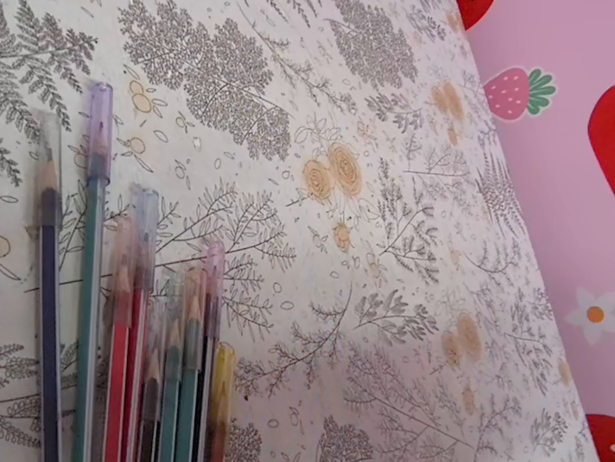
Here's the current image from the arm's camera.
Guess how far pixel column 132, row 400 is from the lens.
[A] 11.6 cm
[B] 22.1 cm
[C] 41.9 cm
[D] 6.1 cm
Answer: B
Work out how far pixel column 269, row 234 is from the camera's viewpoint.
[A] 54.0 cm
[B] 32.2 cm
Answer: B
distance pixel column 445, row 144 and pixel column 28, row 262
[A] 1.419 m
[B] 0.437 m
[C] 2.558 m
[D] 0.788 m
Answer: B
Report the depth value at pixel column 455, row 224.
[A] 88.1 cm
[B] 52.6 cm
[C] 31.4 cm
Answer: B
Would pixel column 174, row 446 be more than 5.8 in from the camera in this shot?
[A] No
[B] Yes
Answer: B
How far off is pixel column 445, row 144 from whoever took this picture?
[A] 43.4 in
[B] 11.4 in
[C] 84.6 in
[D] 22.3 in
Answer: D
